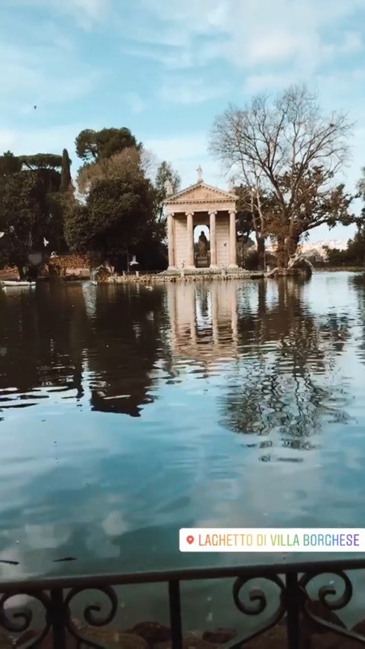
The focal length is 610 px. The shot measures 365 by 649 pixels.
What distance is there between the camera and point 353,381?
9.12 m

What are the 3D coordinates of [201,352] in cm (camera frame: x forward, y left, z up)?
(1245, -39, -57)

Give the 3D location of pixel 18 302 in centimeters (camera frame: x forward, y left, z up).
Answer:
(3064, 822, 110)

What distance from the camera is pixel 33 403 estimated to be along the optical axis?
8.70 metres

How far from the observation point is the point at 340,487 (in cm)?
518

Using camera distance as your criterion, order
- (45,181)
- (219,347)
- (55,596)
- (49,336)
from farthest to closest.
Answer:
(45,181) → (49,336) → (219,347) → (55,596)

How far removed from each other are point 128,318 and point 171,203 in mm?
38955

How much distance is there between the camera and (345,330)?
14969 millimetres

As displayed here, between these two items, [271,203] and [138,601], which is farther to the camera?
[271,203]

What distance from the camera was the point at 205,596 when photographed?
3.74 metres

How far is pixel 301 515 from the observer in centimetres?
469

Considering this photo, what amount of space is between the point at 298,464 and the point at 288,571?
379cm

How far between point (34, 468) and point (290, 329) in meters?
10.6

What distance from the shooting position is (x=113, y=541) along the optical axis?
4422 mm

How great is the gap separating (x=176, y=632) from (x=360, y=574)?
2.14 meters

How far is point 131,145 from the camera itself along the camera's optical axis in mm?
73562

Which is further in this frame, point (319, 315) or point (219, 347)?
point (319, 315)

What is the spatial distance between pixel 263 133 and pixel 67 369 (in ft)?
137

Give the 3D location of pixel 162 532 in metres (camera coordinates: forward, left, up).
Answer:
(4.55, 0.15, -1.55)

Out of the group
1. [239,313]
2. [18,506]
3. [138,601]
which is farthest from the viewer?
[239,313]

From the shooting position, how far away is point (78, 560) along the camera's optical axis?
4168 millimetres

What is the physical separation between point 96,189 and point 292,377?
49.6 metres
